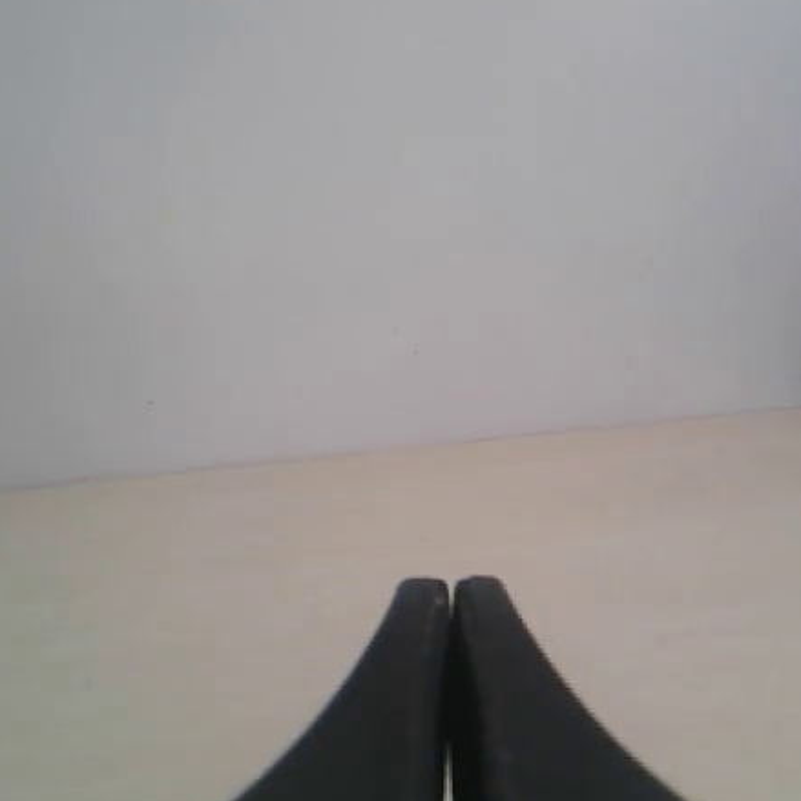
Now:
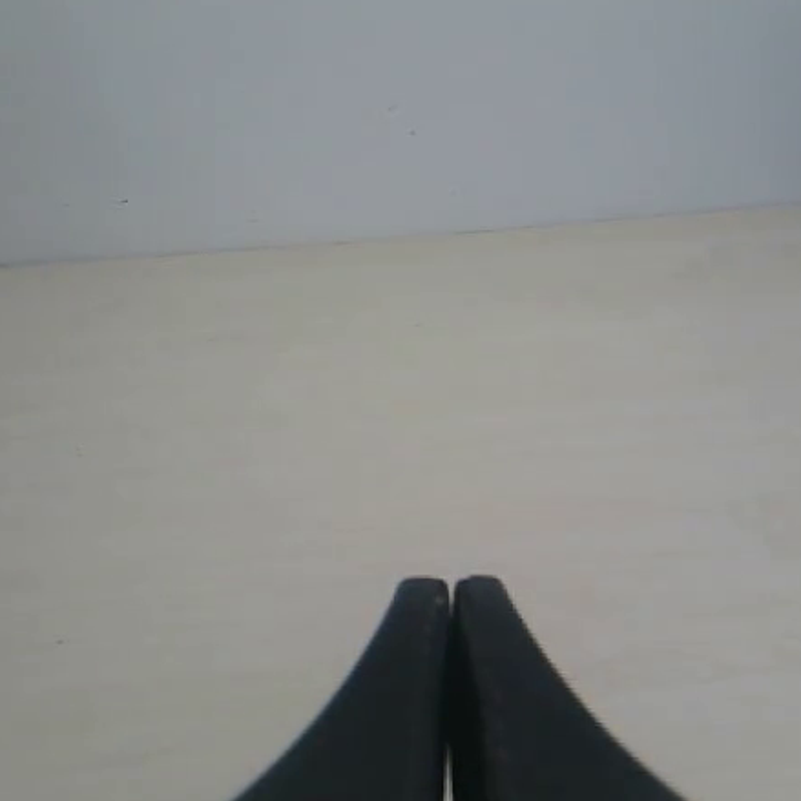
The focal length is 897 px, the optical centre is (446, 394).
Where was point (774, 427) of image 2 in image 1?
[783, 635]
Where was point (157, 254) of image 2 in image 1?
[177, 465]
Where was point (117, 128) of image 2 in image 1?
[145, 352]
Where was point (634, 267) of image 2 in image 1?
[635, 468]
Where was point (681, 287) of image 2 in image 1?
[682, 488]
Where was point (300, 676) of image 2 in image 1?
out of view
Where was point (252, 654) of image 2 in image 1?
out of view
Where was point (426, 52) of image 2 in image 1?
[431, 277]
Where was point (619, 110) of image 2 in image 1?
[612, 323]
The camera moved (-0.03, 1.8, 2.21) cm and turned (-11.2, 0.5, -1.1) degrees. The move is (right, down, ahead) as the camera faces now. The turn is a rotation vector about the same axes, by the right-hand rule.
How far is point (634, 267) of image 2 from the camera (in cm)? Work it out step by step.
In image 1: (635, 468)
Lens distortion: small
Without the rotation = (635, 468) rotated by (11.2, -0.5, 1.1) degrees = (628, 296)
Shift in y = 296 − 267 = 29 px
Pixels from centre = 296 − 394 = -98 px
Depth = (focal length × move down − pixels from centre × move ahead) ÷ shift = (897 × 1.8 − (-98) × 2.21) ÷ 29 = (1614.6 − (-216.58)) ÷ 29 = 1831.18 ÷ 29 = 63.1 cm
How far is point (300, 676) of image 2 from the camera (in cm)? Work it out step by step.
In image 1: out of view, so can't triangulate
Estimated depth ≈ 34.5 cm
